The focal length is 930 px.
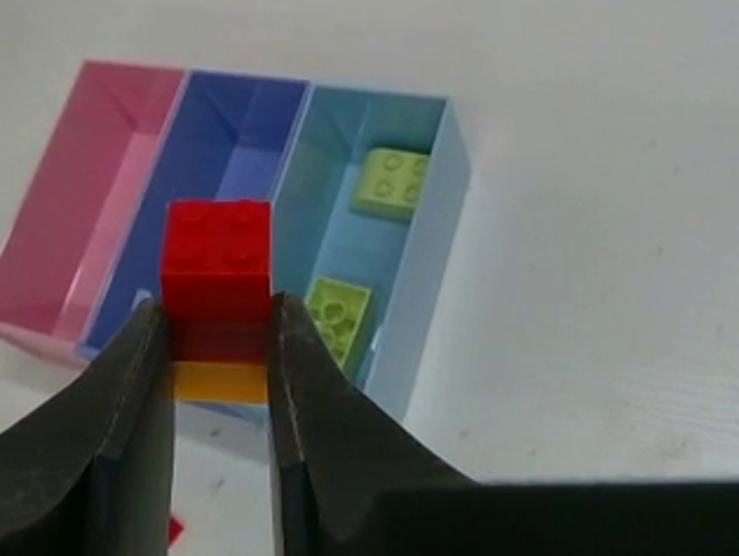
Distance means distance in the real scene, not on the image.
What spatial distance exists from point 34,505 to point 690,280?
16.91 inches

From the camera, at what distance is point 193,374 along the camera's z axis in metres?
0.143

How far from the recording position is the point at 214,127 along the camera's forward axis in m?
0.527

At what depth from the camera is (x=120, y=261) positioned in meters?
0.462

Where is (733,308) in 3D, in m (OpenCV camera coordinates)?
(0.166, 0.013, 0.451)

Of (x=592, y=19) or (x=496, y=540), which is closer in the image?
(x=496, y=540)

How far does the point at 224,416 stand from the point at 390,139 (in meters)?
0.172

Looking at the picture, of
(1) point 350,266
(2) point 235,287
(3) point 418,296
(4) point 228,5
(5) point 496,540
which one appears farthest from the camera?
(4) point 228,5

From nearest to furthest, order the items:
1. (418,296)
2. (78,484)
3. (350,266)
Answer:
(78,484) → (418,296) → (350,266)

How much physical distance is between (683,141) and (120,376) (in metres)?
0.432

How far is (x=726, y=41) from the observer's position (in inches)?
19.74

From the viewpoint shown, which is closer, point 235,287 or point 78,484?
point 78,484

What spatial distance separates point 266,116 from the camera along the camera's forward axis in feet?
1.681

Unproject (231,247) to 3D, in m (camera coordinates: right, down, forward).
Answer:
(-0.020, -0.005, 0.134)

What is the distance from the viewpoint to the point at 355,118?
0.488m

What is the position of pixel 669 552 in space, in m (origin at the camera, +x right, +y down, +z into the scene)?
(0.010, 0.010, 0.035)

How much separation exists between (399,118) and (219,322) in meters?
0.350

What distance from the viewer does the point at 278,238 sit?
46.1 centimetres

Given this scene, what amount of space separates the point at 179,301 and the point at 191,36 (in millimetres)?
500

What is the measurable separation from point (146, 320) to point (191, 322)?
0.011 m

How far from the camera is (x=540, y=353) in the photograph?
0.464m

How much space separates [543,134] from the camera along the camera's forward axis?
50.8 centimetres

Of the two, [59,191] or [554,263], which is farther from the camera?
[59,191]
